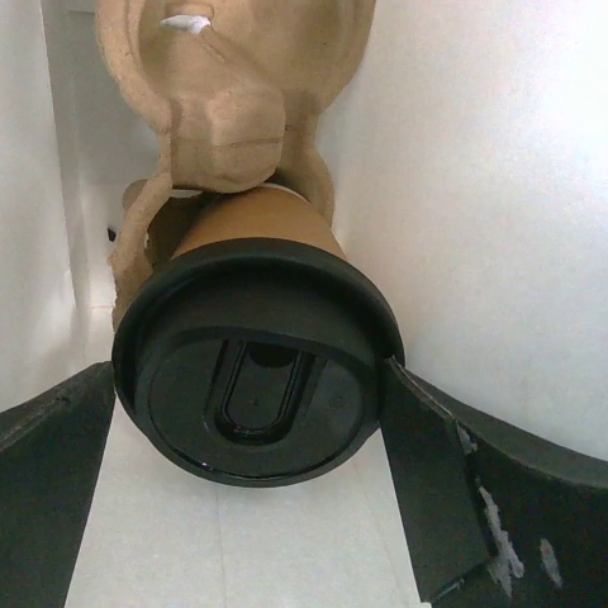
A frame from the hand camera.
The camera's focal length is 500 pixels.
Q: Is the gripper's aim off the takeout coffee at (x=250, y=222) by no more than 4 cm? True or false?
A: true
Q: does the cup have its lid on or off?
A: lid on
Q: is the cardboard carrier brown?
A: yes, the cardboard carrier is a light brown.
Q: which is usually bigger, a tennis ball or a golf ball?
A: a tennis ball is bigger than a golf ball.
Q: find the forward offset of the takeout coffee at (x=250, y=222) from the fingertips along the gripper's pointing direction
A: The takeout coffee at (x=250, y=222): 3.7 cm.
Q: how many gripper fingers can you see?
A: two
